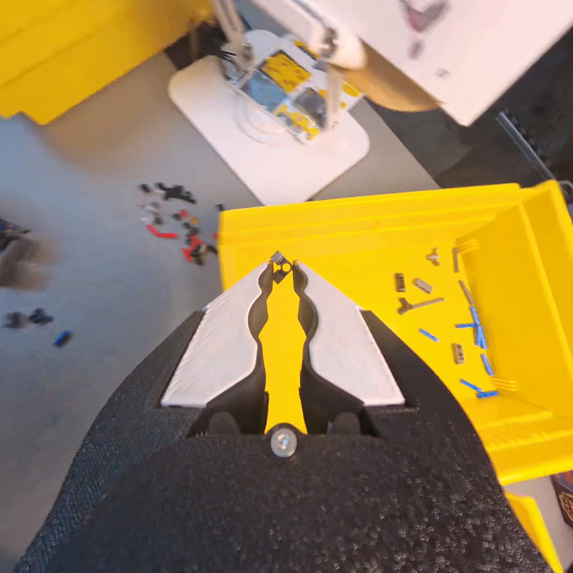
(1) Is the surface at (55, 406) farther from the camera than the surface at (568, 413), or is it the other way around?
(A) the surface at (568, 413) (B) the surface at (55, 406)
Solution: B
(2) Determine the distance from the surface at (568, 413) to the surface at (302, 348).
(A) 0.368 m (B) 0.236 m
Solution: B
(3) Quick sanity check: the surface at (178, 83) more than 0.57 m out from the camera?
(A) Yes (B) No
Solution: B
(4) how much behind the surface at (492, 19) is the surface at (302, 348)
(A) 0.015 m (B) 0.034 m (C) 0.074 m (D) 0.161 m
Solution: D
